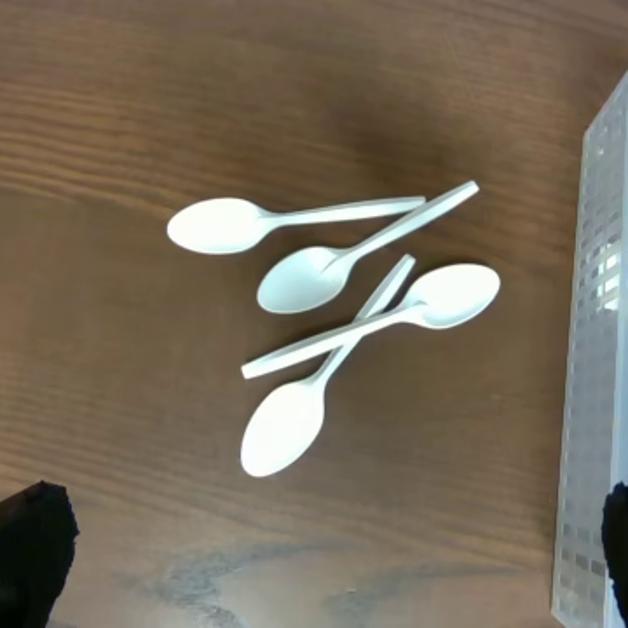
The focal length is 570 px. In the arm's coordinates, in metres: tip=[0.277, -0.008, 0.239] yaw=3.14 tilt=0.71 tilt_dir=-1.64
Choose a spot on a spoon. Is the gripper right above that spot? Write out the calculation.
Spoon: pixel (450, 295)
Spot straight below the gripper: (302, 477)
Offset right in the image ≈ 0.091 m
Offset up in the image ≈ 0.111 m
Image right, in the arm's axes = (cos(yaw), sin(yaw)) = (cos(3.14), sin(3.14)) = (-1.000, 0.002)
Image up, in the arm's axes = (-sin(yaw), cos(yaw)) = (-0.002, -1.000)
Move = offset right × image right + offset up × image up = 0.091 × (-1.000, 0.002) + 0.111 × (-0.002, -1.000) = (-0.091, -0.111) m
Target = tip + move = (0.277, -0.008) + (-0.091, -0.111) = (0.186, -0.119) m
Length of the move = √((-0.091)² + (-0.111)²) = 0.144 m
Lined up (within 0.02 m)? 0.144 ≥ 0.02, so no
